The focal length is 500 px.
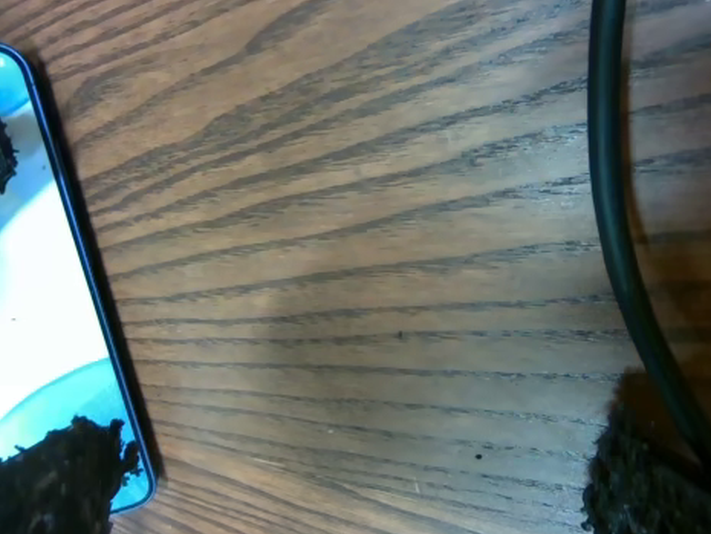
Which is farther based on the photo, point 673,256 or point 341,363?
point 341,363

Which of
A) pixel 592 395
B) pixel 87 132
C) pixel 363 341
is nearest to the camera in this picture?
pixel 592 395

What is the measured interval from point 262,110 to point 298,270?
0.039 m

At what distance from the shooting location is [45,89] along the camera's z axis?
0.154 m

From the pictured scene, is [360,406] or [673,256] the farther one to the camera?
[360,406]

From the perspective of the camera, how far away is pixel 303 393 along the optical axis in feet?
0.444

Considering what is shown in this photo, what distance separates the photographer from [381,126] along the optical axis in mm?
102

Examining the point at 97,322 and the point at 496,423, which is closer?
the point at 496,423

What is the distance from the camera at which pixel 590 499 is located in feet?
0.328

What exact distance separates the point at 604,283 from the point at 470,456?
0.051 m

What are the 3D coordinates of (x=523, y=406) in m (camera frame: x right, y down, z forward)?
(0.036, 0.029, 0.104)

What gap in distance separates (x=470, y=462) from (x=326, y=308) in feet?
0.163

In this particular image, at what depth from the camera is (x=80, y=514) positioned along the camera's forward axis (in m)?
0.083

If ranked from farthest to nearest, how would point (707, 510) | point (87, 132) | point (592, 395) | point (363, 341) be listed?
point (87, 132)
point (363, 341)
point (592, 395)
point (707, 510)

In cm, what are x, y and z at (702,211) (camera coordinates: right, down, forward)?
(5.6, -0.9, 7.9)

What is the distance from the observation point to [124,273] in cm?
16.0

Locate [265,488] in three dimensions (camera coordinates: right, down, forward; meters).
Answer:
(-0.028, 0.070, 0.156)

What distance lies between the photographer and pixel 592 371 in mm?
94

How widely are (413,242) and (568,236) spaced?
0.031 meters

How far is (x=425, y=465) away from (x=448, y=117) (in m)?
0.082

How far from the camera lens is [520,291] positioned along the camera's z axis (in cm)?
9.7

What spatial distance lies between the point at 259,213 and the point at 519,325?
6.7 centimetres

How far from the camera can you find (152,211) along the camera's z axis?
0.145 metres
